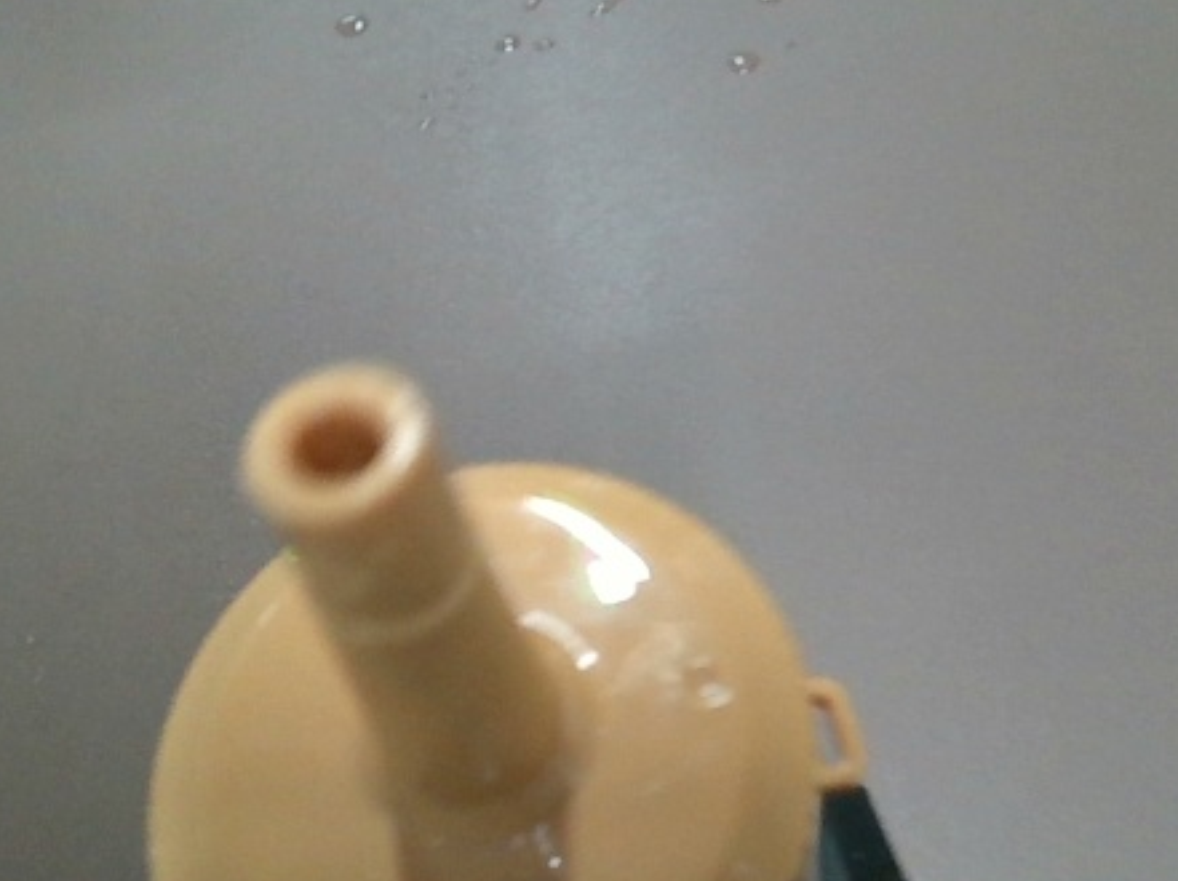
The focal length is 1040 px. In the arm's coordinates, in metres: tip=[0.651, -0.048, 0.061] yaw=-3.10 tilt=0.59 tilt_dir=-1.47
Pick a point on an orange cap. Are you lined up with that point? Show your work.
Orange cap: at (484, 812)
Spot straight below the gripper: (593, 820)
Offset right in the image: about -0.002 m
Offset up in the image: about -0.008 m
Image right, in the arm's axes = (cos(yaw), sin(yaw)) = (cos(-3.10), sin(-3.10)) = (-0.999, -0.042)
Image up, in the arm's axes = (-sin(yaw), cos(yaw)) = (0.042, -0.999)
Move = offset right * image right + offset up * image up = -0.002 * (-0.999, -0.042) + (-0.008) * (0.042, -0.999) = (0.002, 0.008) m
Target = tip + move = (0.651, -0.048) + (0.002, 0.008) = (0.653, -0.040) m
Length of the move = sqrt(0.002^2 + 0.008^2) = 0.008 m
Lined up (within 0.02 m)? 0.008 < 0.02, so yes
